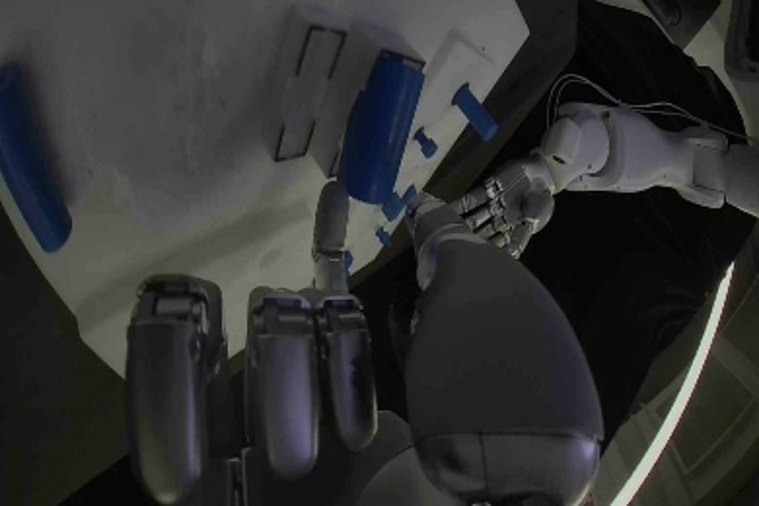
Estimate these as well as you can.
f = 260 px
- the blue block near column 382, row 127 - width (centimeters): 3.0
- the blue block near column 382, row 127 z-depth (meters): 0.115
